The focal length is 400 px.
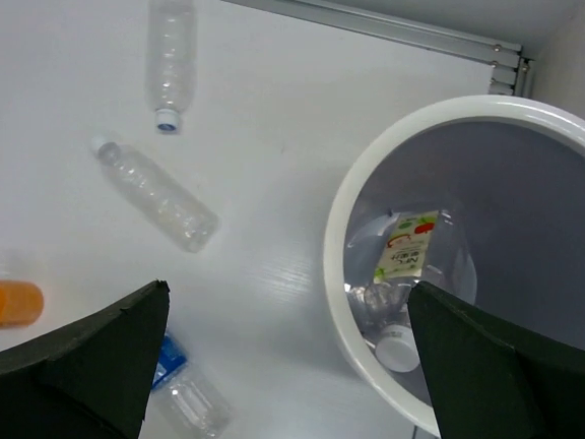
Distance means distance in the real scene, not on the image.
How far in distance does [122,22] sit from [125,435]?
674 mm

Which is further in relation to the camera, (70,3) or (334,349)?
(70,3)

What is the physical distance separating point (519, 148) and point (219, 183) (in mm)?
383

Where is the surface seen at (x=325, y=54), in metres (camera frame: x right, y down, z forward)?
(0.050, -0.249, 0.608)

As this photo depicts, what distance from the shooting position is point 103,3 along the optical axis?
2.090 feet

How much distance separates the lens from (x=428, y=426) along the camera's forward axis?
0.26m

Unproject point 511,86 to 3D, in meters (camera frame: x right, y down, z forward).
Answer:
(0.333, -0.202, 0.606)

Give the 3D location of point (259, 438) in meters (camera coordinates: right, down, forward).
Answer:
(-0.043, 0.285, 0.508)

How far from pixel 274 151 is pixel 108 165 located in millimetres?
245

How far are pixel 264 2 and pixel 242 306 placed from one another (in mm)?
465

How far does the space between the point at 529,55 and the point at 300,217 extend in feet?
1.47

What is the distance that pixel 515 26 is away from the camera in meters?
0.60

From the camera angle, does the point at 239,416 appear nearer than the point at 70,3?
Yes

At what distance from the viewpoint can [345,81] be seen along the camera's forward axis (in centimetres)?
59.9

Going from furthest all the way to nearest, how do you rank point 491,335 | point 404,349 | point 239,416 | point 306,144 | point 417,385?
point 306,144
point 239,416
point 404,349
point 417,385
point 491,335

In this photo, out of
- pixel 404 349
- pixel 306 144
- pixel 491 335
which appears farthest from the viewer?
pixel 306 144

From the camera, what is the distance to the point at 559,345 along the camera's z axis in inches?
3.44

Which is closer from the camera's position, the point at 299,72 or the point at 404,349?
the point at 404,349

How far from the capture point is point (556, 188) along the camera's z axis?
13.28 inches

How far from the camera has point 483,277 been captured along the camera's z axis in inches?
19.29

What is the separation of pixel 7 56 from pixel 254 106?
0.40 metres

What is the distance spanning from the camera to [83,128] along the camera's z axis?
0.60 metres

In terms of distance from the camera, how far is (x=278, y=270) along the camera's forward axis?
1.803ft
